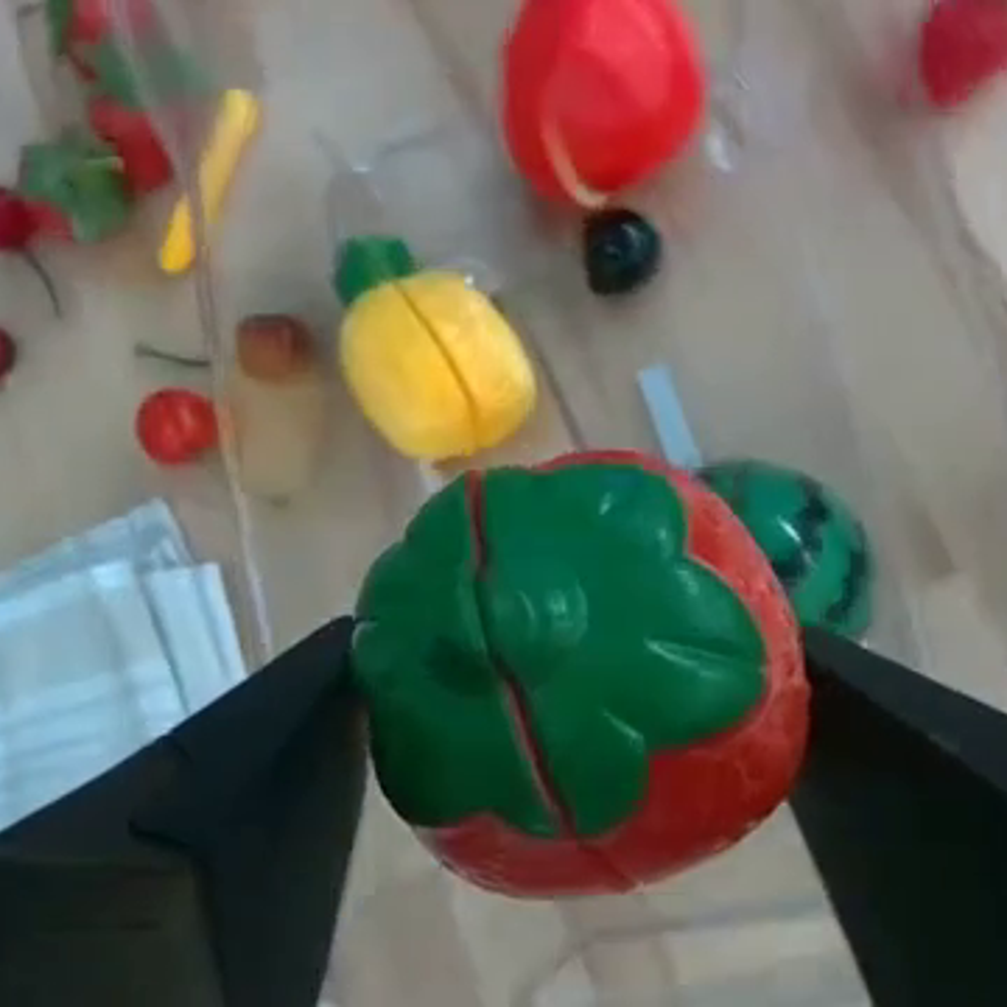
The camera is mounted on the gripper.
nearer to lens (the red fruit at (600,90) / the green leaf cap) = The green leaf cap
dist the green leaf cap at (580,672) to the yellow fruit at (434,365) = 17.3 centimeters
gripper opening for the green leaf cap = 3.8 centimeters
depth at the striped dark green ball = 22.5 centimeters
